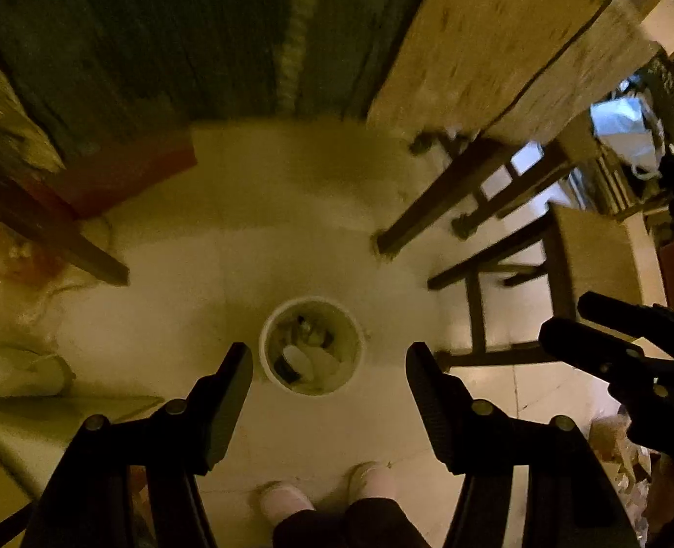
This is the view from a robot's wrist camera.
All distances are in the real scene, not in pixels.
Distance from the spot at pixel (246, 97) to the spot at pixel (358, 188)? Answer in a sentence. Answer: From the spot at pixel (358, 188) to the spot at pixel (246, 97) it is 61.9 cm.
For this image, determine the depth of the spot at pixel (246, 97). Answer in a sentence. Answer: Relative to the camera, the spot at pixel (246, 97) sits at a depth of 16.4 cm.
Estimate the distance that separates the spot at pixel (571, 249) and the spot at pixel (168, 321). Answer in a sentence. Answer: The distance separating the spot at pixel (571, 249) and the spot at pixel (168, 321) is roughly 74.8 cm.
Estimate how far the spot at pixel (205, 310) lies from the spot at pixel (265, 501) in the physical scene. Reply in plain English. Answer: Straight-line distance, the spot at pixel (265, 501) to the spot at pixel (205, 310): 44.9 cm.
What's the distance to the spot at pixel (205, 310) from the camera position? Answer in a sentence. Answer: The spot at pixel (205, 310) sits 59.0 cm from the camera.
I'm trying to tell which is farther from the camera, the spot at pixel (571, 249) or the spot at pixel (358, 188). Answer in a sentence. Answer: Between the spot at pixel (571, 249) and the spot at pixel (358, 188), the object deeper in the scene is the spot at pixel (358, 188).
